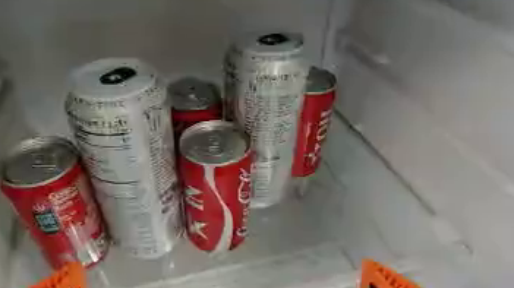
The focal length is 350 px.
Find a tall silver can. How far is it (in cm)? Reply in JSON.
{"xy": [116, 100], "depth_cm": 20.3}
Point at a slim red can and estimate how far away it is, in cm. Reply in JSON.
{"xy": [321, 81], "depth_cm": 32.4}
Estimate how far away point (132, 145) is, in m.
0.219
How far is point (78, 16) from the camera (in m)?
0.344
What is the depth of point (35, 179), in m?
0.230
